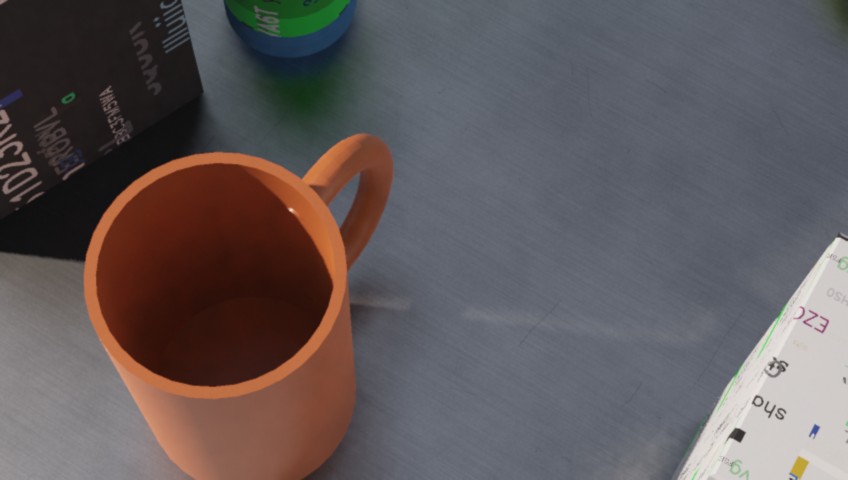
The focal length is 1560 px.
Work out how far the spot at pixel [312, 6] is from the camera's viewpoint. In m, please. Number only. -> 0.514
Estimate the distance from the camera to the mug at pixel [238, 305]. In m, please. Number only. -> 0.506
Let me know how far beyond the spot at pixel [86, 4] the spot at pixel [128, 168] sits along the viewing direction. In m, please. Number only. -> 0.079
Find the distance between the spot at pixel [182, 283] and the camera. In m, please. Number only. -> 0.475
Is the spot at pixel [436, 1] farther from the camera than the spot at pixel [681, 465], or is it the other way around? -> spot at pixel [436, 1]
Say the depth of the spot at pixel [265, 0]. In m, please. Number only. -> 0.507
